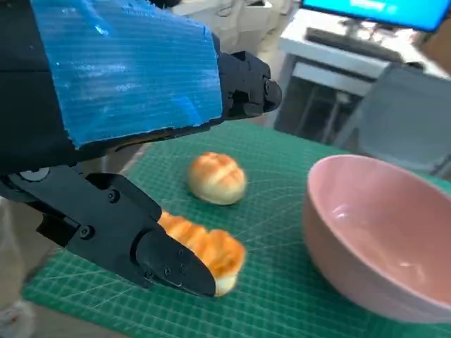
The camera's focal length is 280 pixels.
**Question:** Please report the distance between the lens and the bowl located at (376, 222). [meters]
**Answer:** 0.362 m

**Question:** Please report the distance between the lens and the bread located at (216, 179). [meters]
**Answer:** 0.336 m

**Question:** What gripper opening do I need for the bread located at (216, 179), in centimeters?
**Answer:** 7.5 cm

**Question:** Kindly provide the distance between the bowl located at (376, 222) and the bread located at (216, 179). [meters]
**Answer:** 0.220 m

